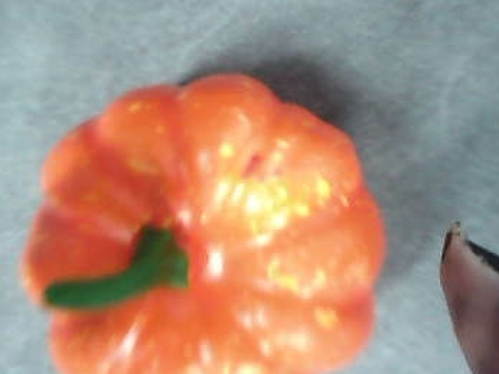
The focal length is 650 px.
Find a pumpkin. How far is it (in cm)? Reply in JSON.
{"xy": [206, 249], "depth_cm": 13.7}
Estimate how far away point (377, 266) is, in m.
0.139
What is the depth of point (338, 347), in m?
0.135
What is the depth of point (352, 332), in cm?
13.6
